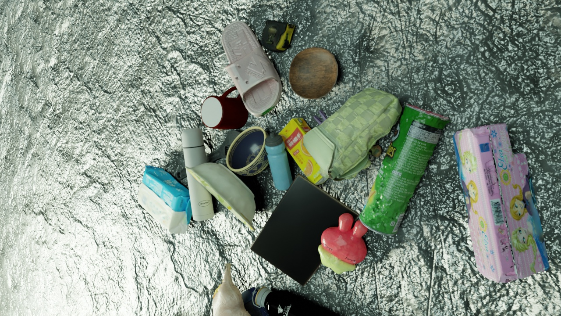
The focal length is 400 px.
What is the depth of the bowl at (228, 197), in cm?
89.3
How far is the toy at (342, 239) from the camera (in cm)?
77.0
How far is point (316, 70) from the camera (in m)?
0.794
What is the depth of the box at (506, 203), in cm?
60.7
